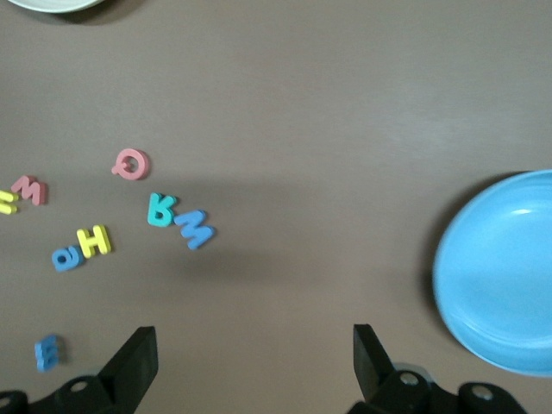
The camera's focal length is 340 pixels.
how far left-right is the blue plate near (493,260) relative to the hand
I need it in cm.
Estimate: 22.4 cm to the right.
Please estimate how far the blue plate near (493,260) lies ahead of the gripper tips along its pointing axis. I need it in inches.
The blue plate near (493,260) is 6.3 in ahead.
